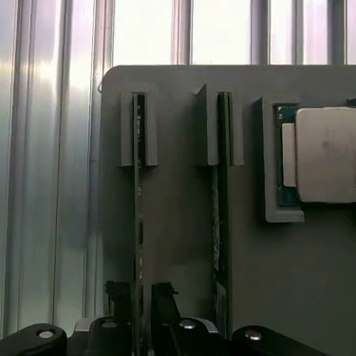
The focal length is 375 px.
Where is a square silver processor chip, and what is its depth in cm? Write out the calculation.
Pixel: (337, 156)
Opposite edges: (337, 107), (339, 203)
Size in pixels = sqrt((339 - 337)^2 + (203 - 107)^2) = 96 px
True size ≈ 4.3 cm
Depth = focal length * true size / size in pixels = 375 * 4.3 / 96 = 16.8 cm
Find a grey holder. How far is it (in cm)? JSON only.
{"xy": [185, 236], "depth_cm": 17.7}
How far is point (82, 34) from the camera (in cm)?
19.0
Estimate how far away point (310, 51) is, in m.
0.190
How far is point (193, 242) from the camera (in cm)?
17.7
